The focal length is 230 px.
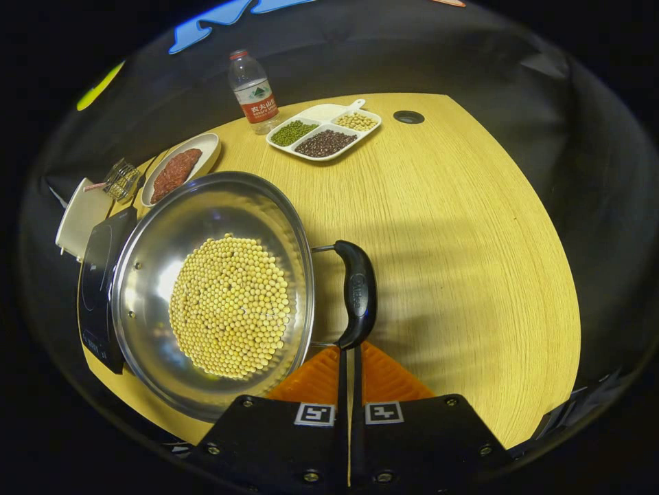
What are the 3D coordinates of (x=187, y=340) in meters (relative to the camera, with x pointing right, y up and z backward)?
(-0.170, -0.121, -0.197)

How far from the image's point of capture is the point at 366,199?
0.24 meters

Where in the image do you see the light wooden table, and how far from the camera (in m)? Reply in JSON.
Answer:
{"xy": [456, 240], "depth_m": 0.195}

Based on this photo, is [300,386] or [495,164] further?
[495,164]

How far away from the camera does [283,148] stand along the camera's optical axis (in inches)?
11.35

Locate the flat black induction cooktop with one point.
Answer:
(99, 282)

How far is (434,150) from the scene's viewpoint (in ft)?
0.84

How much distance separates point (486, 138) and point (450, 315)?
334 millimetres

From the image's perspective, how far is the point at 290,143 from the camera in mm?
302

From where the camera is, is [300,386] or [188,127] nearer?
[300,386]

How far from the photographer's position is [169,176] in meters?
0.33

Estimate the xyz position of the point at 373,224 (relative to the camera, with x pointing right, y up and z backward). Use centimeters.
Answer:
(4.5, 2.7, -22.1)

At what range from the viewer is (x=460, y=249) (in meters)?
0.19

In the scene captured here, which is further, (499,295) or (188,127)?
(188,127)

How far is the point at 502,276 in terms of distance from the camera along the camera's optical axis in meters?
0.17

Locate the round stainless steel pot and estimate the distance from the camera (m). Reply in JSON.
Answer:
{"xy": [212, 292], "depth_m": 0.217}

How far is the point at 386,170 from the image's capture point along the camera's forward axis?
0.25 m

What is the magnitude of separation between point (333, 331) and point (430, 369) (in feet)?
0.32

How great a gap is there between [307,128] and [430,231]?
27.1 centimetres

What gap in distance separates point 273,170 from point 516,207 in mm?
335
